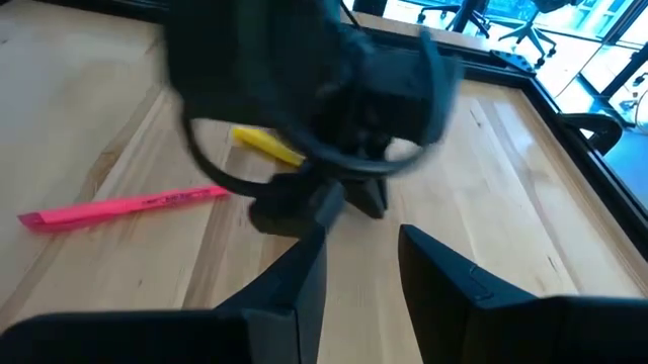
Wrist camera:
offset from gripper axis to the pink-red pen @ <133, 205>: Left: 159 mm, down: 46 mm
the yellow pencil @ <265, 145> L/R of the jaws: Left
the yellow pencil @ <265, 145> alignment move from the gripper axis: Left: 73 mm, down: 20 mm
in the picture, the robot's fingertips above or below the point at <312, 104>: Below
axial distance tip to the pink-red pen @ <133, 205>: 128 mm
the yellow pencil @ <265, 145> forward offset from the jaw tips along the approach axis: 213 mm
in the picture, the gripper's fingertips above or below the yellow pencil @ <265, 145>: Below
